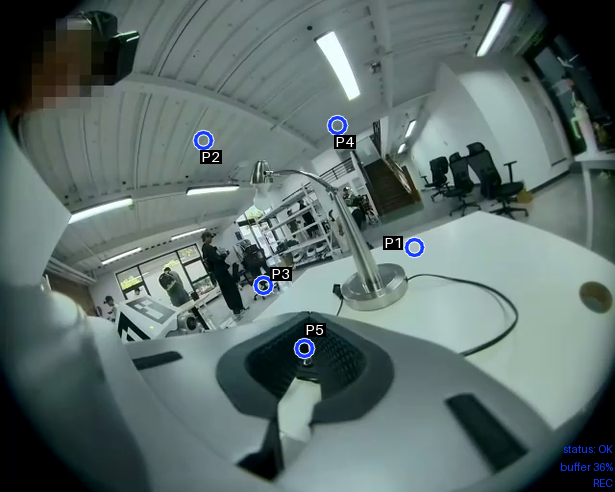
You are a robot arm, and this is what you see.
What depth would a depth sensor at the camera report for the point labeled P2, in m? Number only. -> 1.68
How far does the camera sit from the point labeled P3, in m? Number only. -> 3.16
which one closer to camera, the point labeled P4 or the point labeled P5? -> point labeled P5
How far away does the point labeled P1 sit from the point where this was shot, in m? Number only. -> 0.41
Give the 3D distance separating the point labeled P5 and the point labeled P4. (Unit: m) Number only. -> 3.86
